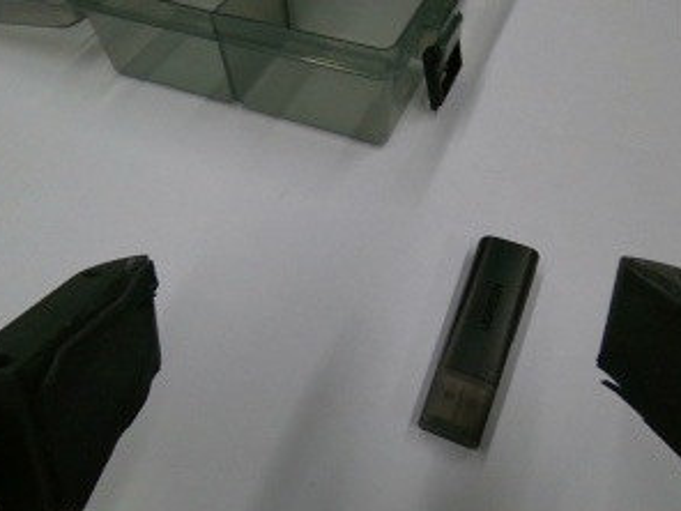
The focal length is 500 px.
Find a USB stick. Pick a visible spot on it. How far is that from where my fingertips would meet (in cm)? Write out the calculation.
Where the fingertips would meet: at (389, 285), depth ~ 11.2 cm
USB stick: at (481, 337), depth ~ 13.7 cm
Forward = object depth - fingertip depth = 13.7 - 11.2 = 2.5 cm
Right of the fingertips ~ 2.8 cm
Down from the fingertips ~ 1.5 cm
Straight-line distance = sqrt(forward**2 + right**2 + down**2) = sqrt(2.5**2 + 2.8**2 + 1.5**2) = 4.0 cm
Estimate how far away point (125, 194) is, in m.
0.177
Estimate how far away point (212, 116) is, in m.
0.198
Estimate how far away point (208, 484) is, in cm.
12.5
